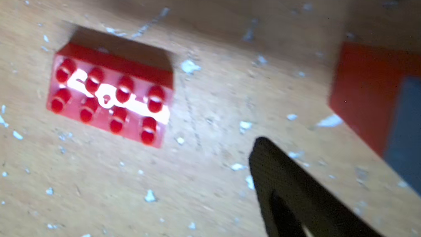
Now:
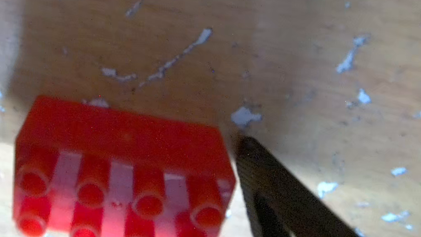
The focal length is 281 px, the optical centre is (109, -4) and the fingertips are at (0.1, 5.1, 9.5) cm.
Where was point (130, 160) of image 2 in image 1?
[118, 72]
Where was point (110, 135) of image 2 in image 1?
[108, 62]
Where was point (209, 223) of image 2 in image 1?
[155, 110]
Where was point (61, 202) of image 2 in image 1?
[73, 94]
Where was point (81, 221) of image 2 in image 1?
[84, 104]
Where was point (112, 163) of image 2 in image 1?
[107, 71]
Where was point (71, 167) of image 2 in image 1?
[81, 72]
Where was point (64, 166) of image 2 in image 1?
[80, 71]
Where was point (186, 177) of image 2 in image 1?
[144, 84]
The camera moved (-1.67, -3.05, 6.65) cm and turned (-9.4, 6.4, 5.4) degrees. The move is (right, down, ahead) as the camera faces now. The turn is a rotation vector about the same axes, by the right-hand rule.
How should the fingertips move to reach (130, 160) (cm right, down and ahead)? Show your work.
Match in image 1: (118, 72)
Lens distortion: small
Without the rotation = (118, 72) rotated by (9.4, -6.4, -5.4) degrees = (92, 25)
Disparity in y = 25 - 160 = -135 px
Pixels from centre = 25 - (-4) = 29 px
Depth = (focal length * move down - pixels from centre * move ahead) / disparity = (281 * (-3.05) - 29 * 6.65) / (-135) = (-857.05 - 192.85) / (-135) = -1049.9 / (-135) = 7.8 cm
Right of the camera: about 0.6 cm
Down from the camera: about 4.3 cm
Offset = (right, down, depth) - fingertips = (0.6, 4.3, 7.8) - (0.1, 5.1, 9.5) = (0.5, -0.8, -1.7) cm
Would the fingertips close on that exact spot? maybe
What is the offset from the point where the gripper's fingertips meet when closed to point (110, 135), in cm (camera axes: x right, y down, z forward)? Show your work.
Match in image 1: (108, 62)
Lens distortion: small
Without the rotation = (108, 62) rotated by (9.4, -6.4, -5.4) degrees = (81, 16)
Disparity in y = 16 - 135 = -119 px
Pixels from centre = 16 - (-4) = 20 px
Depth = (focal length * move down - pixels from centre * move ahead) / disparity = (281 * (-3.05) - 20 * 6.65) / (-119) = (-857.05 - 133) / (-119) = -990.05 / (-119) = 8.3 cm
Right of the camera: about 0.0 cm
Down from the camera: about 3.8 cm
Offset = (right, down, depth) - fingertips = (0.0, 3.8, 8.3) - (0.1, 5.1, 9.5) = (-0.1, -1.3, -1.2) cm
Would the fingertips close on that exact spot? maybe
